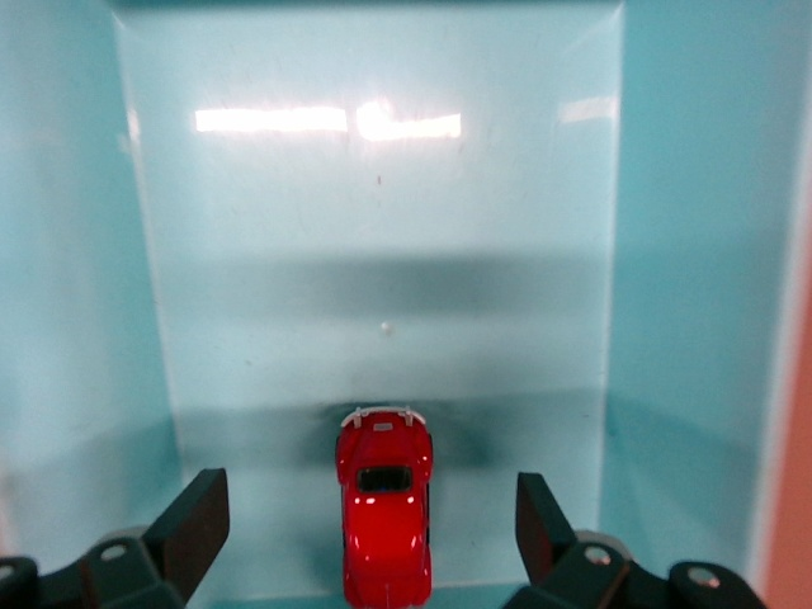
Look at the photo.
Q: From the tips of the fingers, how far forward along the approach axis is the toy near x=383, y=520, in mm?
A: 35mm.
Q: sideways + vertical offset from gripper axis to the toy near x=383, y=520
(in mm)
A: 1mm right, 33mm down.
